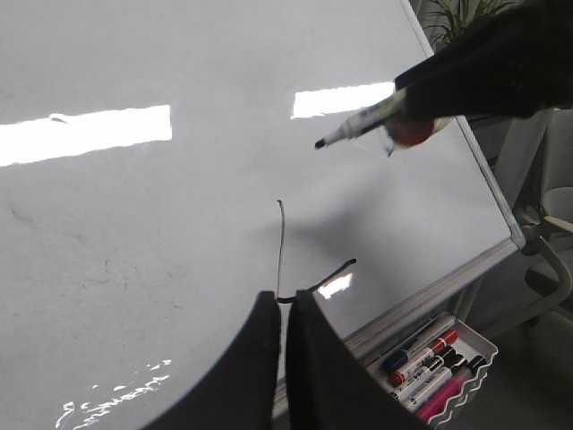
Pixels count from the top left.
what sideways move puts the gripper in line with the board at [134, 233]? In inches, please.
left: 3.5
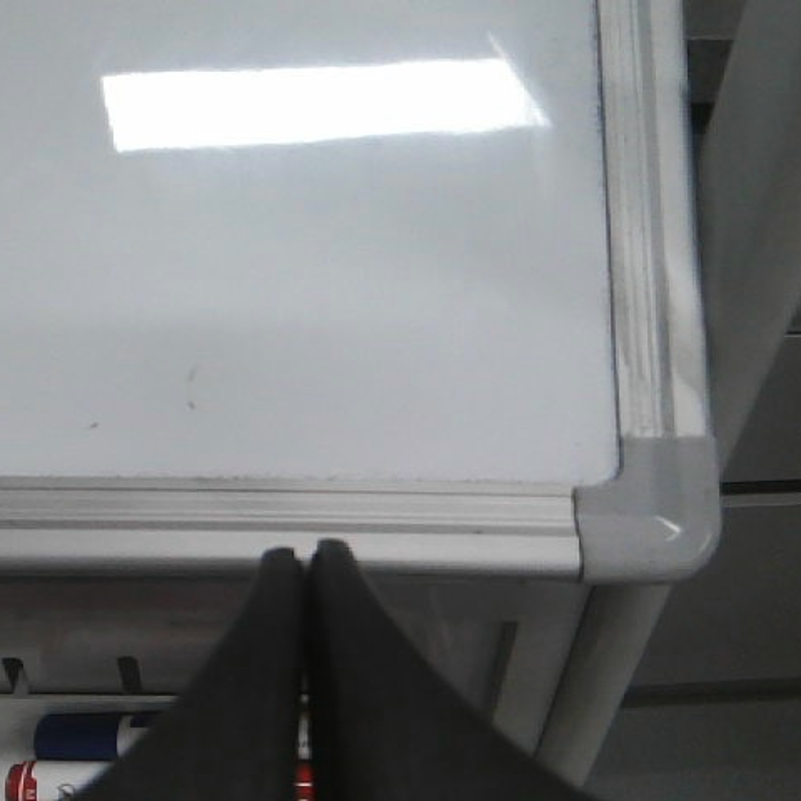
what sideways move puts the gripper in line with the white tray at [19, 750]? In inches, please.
left: 4.1
